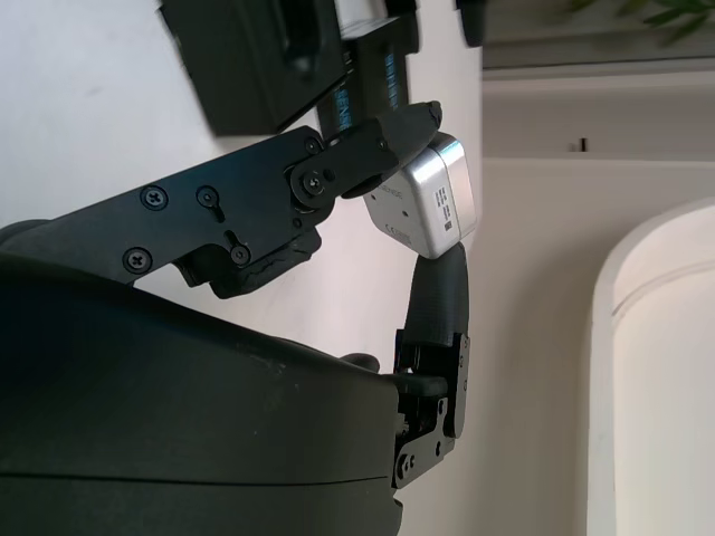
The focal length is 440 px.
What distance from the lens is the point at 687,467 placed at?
0.586m

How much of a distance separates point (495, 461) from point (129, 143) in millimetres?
614

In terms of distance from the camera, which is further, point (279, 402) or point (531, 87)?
point (531, 87)

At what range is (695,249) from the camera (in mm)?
832

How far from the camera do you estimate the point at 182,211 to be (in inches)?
2.96

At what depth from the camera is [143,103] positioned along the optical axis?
0.613 feet

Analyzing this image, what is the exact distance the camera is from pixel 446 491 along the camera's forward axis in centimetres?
59.6

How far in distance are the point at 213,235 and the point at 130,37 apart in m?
0.149

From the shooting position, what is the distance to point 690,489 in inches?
22.32

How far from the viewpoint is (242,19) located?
17.8 centimetres

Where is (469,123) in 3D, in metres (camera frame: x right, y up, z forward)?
(0.190, 0.268, 0.807)

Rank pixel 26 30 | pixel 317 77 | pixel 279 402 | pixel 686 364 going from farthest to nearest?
pixel 686 364 > pixel 317 77 > pixel 26 30 > pixel 279 402

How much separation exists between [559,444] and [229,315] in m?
0.559

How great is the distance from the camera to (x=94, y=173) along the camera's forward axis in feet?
0.566

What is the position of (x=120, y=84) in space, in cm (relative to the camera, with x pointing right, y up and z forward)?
(-10.0, 7.5, 17.7)

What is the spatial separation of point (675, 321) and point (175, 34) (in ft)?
2.797

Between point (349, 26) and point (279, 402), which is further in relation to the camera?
point (349, 26)

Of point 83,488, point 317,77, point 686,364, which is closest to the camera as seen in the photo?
point 83,488

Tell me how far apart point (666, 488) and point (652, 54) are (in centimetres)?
180.0

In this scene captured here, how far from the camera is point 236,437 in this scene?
6.4 cm

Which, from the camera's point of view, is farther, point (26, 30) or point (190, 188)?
point (26, 30)

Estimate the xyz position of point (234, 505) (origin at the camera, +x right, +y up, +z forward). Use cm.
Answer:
(-1.9, -3.4, 6.3)
